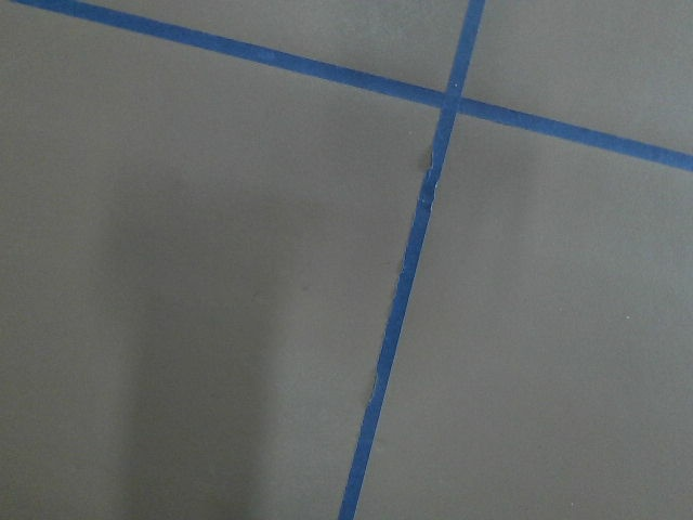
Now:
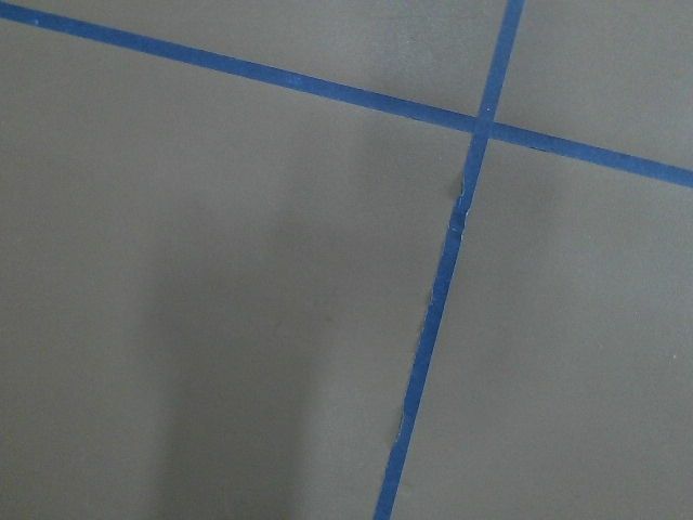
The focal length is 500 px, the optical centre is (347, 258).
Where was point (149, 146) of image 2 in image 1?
[126, 121]
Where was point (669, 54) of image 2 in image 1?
[627, 31]
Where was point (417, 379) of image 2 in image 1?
[389, 343]
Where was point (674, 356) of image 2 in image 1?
[627, 318]
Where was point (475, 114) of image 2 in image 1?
[444, 89]
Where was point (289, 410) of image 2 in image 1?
[269, 374]
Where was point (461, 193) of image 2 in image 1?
[430, 166]
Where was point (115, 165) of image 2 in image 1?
[92, 140]
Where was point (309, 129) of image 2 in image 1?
[283, 104]
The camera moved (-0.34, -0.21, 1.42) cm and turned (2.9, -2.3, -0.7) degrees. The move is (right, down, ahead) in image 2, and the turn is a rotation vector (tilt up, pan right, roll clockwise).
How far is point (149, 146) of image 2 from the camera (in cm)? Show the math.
Match in image 1: (126, 121)
Lens distortion: small
With the camera's turn undone = (126, 121) rotated by (-2.9, 2.3, 0.7) degrees = (154, 147)
Disparity in x = 154 − 149 = 5 px, too small to triangulate
Depth ≈ 31.4 cm
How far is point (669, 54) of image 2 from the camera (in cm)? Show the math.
Match in image 1: (627, 31)
Lens distortion: small
With the camera's turn undone = (627, 31) rotated by (-2.9, 2.3, 0.7) degrees = (650, 59)
Disparity in x = 650 − 669 = -19 px
Pixels from centre = 650 − 347 = 303 px
Depth = (focal length × move right − pixels from centre × move ahead) ÷ disparity = (500 × (-0.34) − 303 × 1.42) ÷ (-19) = (-170 − 430.26) ÷ (-19) = -600.26 ÷ (-19) = 31.6 cm
